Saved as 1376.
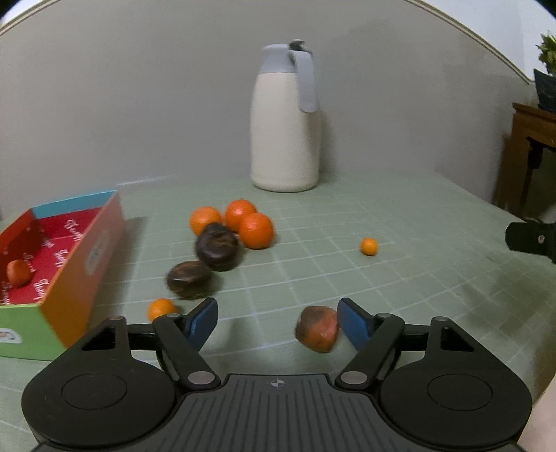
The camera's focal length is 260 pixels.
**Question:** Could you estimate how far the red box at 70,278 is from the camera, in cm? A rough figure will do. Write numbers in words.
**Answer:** fifteen centimetres

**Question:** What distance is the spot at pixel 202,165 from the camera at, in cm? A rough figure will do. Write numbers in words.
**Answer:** fifty-two centimetres

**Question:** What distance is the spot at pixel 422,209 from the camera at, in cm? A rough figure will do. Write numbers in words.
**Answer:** forty centimetres

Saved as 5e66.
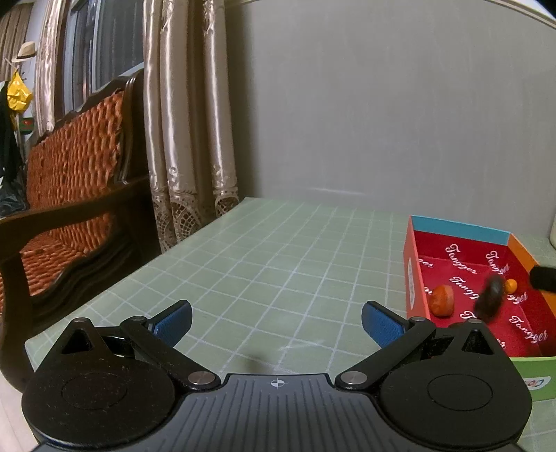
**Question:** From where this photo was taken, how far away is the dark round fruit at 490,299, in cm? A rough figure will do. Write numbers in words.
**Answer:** eighteen centimetres

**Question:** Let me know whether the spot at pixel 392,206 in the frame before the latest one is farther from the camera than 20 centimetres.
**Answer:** yes

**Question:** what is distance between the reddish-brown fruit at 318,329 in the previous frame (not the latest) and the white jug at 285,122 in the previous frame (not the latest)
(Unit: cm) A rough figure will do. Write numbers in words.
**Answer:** thirty-three centimetres

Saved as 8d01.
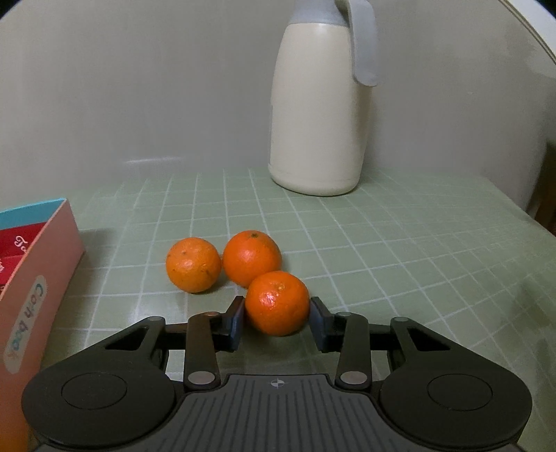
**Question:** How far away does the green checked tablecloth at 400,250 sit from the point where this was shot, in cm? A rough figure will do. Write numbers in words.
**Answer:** twenty-three centimetres

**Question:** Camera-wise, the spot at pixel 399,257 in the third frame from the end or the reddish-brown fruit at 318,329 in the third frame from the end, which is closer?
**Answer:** the reddish-brown fruit at 318,329 in the third frame from the end

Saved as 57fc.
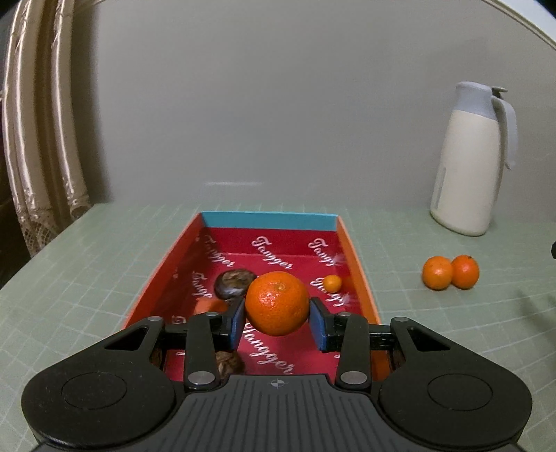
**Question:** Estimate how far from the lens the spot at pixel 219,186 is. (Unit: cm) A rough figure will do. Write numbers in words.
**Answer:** fifty-one centimetres

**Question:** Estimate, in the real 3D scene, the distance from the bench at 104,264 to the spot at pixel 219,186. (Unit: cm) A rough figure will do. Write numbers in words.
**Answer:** twenty-nine centimetres

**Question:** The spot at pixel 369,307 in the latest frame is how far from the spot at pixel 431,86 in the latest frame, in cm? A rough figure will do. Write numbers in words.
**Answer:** forty-six centimetres

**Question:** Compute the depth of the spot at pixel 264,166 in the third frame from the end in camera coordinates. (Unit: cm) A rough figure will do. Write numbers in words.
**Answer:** sixty-two centimetres

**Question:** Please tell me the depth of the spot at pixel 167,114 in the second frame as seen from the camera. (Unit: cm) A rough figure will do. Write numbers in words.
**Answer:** forty-eight centimetres

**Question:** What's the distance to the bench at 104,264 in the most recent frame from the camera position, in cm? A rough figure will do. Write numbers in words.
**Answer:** twenty-nine centimetres

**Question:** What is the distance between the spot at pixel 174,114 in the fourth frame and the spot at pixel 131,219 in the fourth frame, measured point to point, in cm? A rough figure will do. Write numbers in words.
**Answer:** twenty-two centimetres

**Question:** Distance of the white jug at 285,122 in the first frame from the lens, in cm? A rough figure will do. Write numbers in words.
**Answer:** thirty-nine centimetres

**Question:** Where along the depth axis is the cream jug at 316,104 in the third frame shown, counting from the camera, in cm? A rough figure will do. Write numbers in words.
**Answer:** twenty-five centimetres

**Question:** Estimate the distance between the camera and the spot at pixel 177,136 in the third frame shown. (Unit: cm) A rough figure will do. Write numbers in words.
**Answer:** thirty-six centimetres

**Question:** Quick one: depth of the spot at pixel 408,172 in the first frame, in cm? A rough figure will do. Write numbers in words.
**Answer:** sixty-four centimetres

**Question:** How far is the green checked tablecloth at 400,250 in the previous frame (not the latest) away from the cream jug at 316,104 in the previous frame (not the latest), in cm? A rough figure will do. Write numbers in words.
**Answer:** seventeen centimetres

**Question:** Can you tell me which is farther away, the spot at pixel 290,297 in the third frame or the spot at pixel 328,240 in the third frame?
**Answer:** the spot at pixel 328,240 in the third frame

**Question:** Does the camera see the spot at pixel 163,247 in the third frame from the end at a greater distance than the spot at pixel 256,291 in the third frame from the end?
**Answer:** yes

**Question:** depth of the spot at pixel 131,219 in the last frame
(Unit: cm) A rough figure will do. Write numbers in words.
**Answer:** forty-one centimetres

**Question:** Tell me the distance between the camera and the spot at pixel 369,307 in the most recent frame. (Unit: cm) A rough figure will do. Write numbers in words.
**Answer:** seventeen centimetres

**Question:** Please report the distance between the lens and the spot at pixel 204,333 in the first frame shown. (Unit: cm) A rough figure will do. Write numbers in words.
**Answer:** eleven centimetres

